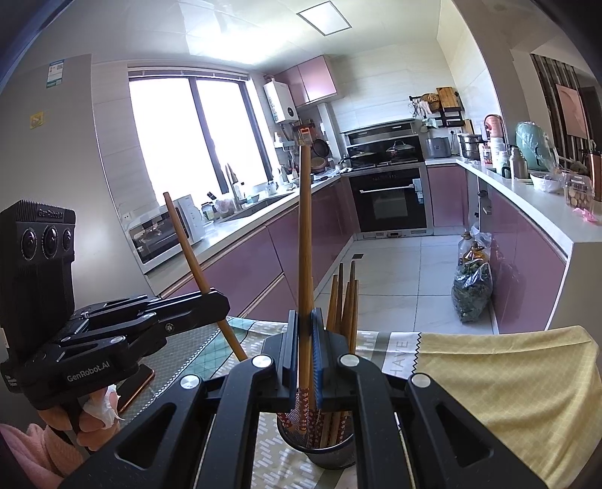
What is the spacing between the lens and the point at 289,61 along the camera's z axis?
1.945 metres

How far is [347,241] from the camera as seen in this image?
251.5 centimetres

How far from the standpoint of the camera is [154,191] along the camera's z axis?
4.019ft

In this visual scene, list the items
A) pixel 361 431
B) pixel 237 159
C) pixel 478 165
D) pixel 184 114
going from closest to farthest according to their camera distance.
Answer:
pixel 361 431 < pixel 478 165 < pixel 184 114 < pixel 237 159

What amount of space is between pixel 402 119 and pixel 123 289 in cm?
293.5

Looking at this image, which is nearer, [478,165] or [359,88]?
[478,165]

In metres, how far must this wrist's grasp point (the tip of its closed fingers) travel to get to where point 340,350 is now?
0.044

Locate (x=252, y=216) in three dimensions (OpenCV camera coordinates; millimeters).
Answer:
(-294, -260, 1340)

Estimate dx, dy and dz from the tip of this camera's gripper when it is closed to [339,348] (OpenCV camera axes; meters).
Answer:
(0.014, -0.001, -0.041)

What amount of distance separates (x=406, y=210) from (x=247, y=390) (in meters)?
2.491

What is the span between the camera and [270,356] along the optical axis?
7.8cm

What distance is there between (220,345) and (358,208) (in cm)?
225.0

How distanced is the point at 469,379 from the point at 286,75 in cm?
320.2

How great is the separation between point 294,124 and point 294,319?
2.984 m

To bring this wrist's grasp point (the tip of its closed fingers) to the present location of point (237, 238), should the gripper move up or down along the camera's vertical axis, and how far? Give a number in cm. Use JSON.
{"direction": "up", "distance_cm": 14.3}

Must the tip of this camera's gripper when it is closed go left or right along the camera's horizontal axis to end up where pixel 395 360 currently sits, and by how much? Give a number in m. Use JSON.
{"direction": "right", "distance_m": 0.146}

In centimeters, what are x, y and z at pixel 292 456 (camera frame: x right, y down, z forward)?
(-1.2, 25.7, 22.2)

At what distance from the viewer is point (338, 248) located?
2.264 metres

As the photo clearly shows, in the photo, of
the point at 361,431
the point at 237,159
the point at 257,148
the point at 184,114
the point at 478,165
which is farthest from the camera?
the point at 257,148

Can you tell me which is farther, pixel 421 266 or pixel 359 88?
pixel 359 88

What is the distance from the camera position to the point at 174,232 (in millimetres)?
984

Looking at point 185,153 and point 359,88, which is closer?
point 185,153

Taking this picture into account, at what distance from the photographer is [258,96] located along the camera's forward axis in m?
2.048

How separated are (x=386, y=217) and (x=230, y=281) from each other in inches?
74.49

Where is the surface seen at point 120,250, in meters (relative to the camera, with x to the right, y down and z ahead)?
(-0.549, -0.029, 0.541)

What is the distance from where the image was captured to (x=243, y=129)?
2129 millimetres

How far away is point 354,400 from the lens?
0.216ft
